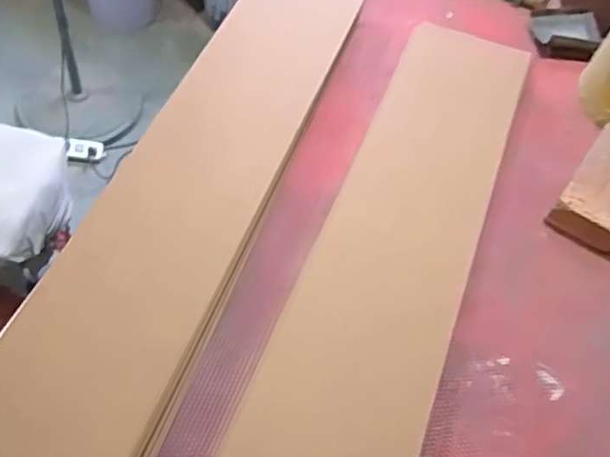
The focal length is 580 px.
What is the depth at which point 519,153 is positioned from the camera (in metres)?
1.05

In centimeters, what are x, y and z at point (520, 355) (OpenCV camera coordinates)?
(28.4, 17.3, 80.7)

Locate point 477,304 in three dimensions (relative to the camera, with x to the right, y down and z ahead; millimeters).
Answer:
(239, 112, 855)

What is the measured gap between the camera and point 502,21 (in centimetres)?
123.4

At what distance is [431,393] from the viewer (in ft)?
2.34

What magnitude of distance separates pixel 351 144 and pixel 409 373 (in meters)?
0.42

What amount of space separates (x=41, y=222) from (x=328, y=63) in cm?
60.4

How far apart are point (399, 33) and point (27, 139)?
0.76 meters

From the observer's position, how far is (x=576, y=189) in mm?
931

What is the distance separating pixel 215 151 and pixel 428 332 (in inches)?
15.45

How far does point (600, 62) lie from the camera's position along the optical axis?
1.09 meters

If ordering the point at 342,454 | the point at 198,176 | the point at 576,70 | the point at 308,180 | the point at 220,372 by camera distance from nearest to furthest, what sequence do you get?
the point at 342,454 → the point at 220,372 → the point at 198,176 → the point at 308,180 → the point at 576,70

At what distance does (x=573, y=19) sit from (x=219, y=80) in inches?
29.31

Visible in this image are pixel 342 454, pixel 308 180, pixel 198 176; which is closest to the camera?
pixel 342 454

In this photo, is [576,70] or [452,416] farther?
[576,70]

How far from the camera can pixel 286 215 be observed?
0.89 metres

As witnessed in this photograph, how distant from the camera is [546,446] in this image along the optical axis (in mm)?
737

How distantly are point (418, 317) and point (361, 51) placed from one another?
0.56 m

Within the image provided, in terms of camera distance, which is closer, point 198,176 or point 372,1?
point 198,176

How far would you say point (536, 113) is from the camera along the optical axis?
109.9 cm

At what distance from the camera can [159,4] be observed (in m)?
2.46

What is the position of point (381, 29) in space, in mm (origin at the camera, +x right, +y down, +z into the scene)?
(136, -371, 1172)
